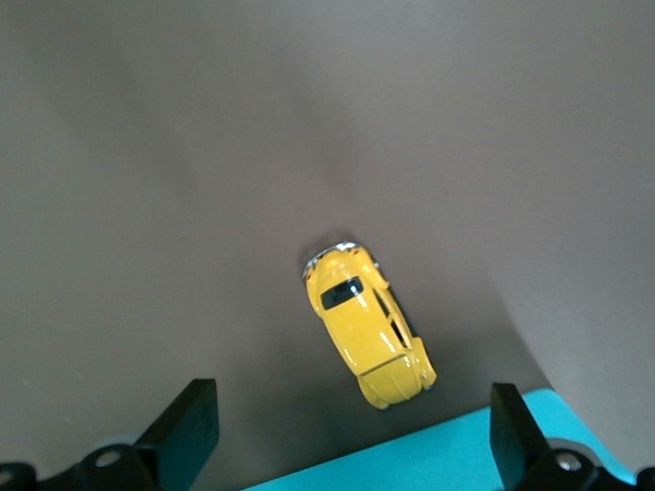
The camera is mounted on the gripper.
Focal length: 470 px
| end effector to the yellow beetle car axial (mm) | 114 |
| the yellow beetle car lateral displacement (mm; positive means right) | 6 |
